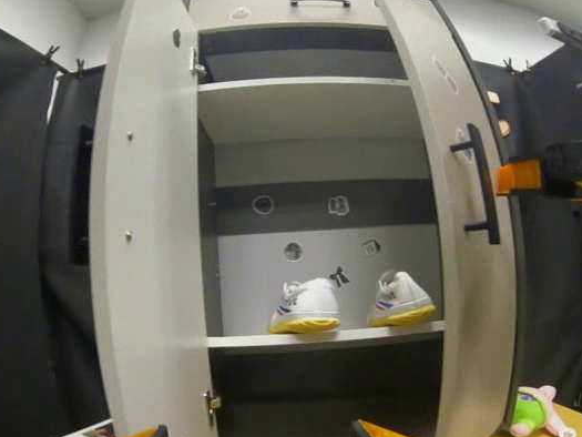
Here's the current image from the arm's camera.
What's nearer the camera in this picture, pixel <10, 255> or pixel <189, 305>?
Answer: pixel <189, 305>
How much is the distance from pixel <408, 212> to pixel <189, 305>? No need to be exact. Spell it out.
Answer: five hundred thirty-three millimetres
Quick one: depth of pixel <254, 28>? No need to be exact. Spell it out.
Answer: six hundred millimetres
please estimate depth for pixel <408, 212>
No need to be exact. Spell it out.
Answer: seven hundred sixty-four millimetres
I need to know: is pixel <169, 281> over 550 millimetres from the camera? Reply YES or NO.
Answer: NO
